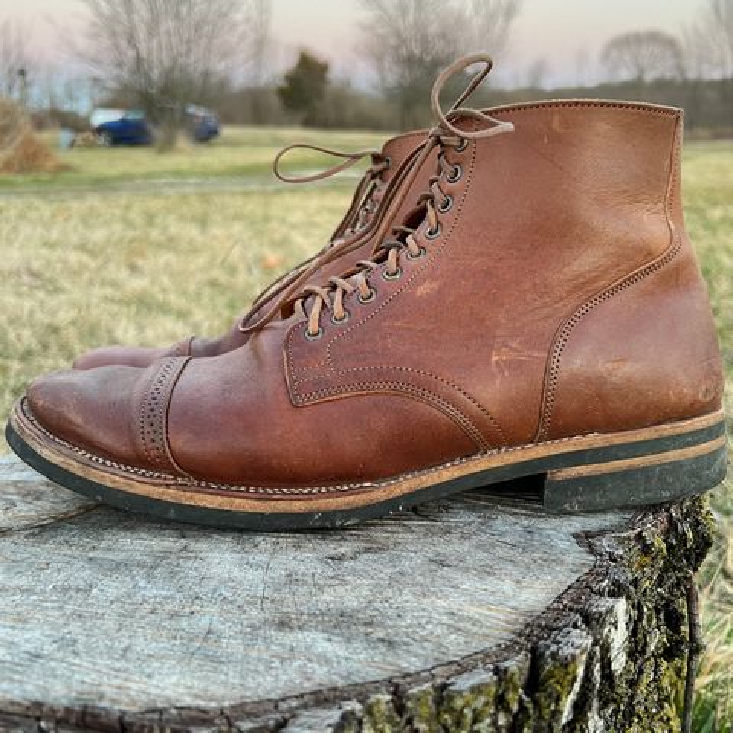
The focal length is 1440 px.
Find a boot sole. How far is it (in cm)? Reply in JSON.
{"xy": [348, 504], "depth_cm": 60.6}
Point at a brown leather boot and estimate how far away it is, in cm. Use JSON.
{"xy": [442, 350], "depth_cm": 60.7}
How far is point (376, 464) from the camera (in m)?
0.61
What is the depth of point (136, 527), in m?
0.61
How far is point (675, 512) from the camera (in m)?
0.65
